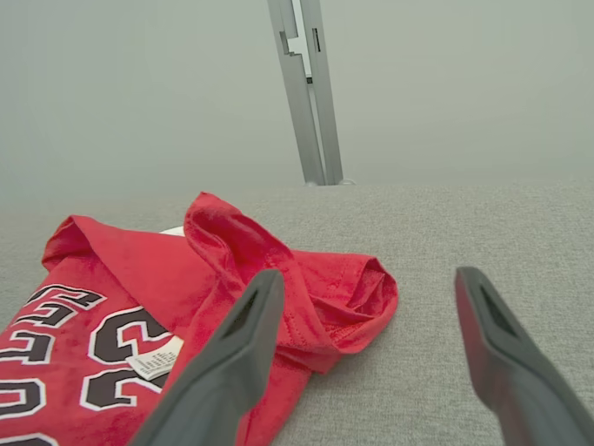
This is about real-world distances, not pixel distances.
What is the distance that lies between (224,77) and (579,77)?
57.4 cm

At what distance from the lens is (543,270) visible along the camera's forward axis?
276 mm

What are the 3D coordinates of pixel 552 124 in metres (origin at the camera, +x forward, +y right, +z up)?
(0.655, 0.411, 0.161)

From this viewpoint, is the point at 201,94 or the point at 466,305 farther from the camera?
the point at 201,94

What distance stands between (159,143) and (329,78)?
0.36 m

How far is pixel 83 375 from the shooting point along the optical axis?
0.23 meters

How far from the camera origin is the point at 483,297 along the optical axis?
0.296 feet

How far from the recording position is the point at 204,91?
0.80 metres

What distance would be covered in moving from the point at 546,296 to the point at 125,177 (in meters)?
0.85

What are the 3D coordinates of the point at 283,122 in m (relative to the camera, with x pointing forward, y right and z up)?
(0.786, -0.021, 0.178)

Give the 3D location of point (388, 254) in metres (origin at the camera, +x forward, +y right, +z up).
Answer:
(0.326, 0.071, -0.025)

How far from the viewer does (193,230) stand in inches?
9.26

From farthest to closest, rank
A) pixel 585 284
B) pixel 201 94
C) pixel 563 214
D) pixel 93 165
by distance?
1. pixel 93 165
2. pixel 201 94
3. pixel 563 214
4. pixel 585 284

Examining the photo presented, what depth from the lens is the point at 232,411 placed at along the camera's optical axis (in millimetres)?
79

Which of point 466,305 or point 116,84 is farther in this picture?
point 116,84

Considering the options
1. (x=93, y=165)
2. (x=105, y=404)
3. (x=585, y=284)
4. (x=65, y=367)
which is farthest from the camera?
(x=93, y=165)

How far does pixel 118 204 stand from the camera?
53.6 centimetres

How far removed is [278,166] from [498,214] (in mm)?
526

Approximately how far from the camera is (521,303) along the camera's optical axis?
252 mm

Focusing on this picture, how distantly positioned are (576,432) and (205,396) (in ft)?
0.20

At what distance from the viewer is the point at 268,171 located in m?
0.84

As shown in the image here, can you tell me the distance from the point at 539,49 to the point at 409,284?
1.727 feet

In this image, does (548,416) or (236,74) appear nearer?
(548,416)
